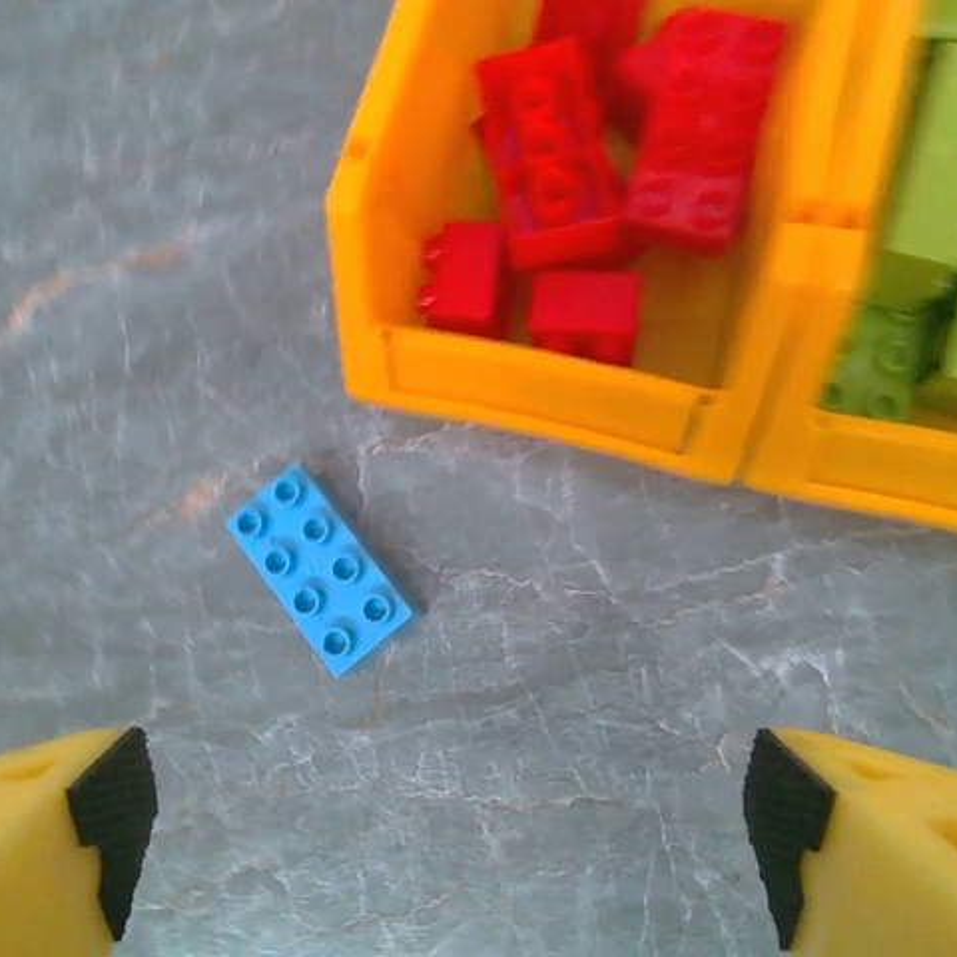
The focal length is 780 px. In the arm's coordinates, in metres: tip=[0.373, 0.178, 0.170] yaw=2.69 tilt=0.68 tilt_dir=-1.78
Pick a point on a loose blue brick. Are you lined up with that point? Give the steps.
Loose blue brick: pixel (319, 569)
Where the gripper would land if it went straight down: (543, 684)
Error right in the image ≈ -0.068 m
Error up in the image ≈ 0.036 m
Image right, in the arm's axes = (cos(yaw), sin(yaw)) = (cos(2.69), sin(2.69)) = (-0.900, 0.436)
Image up, in the arm's axes = (-sin(yaw), cos(yaw)) = (-0.436, -0.900)
Move = error right × image right + error up × image up = -0.068 × (-0.900, 0.436) + 0.036 × (-0.436, -0.900) = (0.046, -0.062) m
New position = tip + move = (0.373, 0.178) + (0.046, -0.062) = (0.419, 0.116) m
Distance to move = √(0.046² + (-0.062)²) = 0.077 m
Lined up (within 0.02 m)? 0.077 ≥ 0.02, so no
